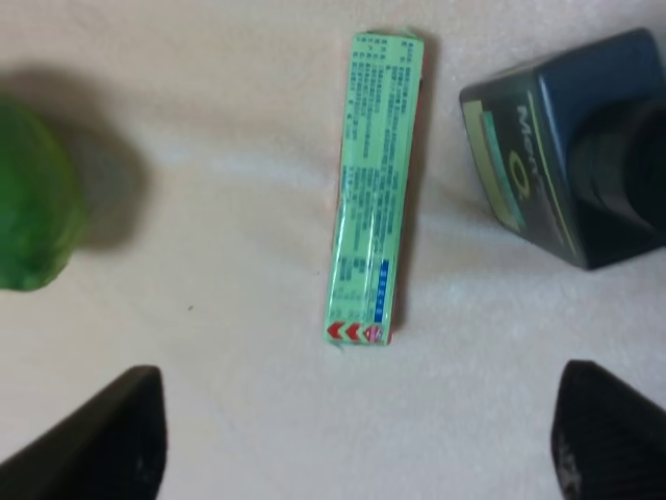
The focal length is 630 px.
- What's the camera's distance to the box at (372, 186)? (in metres)
- It's about 0.255 m away.
- From the box at (372, 186), how far is the surface at (344, 192)? (in metres)
- Just about 0.011 m.
- Work out which of the surface at (629, 113) and the surface at (239, 182) is closer to the camera.
- Should be the surface at (629, 113).
- How far from the camera would you say the surface at (665, 460) is? (in metres)
- 0.077 m from the camera.
- Checking: how far is the surface at (206, 101) from my camera right now? (in metres)
- Approximately 0.264 m.
